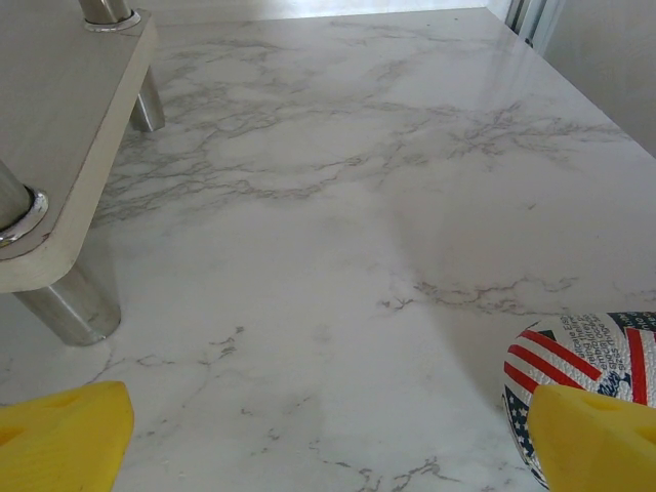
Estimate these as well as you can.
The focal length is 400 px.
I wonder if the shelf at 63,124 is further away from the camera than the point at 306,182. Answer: no
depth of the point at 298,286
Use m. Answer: Estimated at 0.191 m.
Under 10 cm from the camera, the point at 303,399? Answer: no
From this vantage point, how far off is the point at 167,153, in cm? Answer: The point at 167,153 sits about 25.7 cm away.
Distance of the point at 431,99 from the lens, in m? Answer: 0.302 m, roughly.
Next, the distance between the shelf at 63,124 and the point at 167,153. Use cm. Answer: The distance is about 9.6 cm.
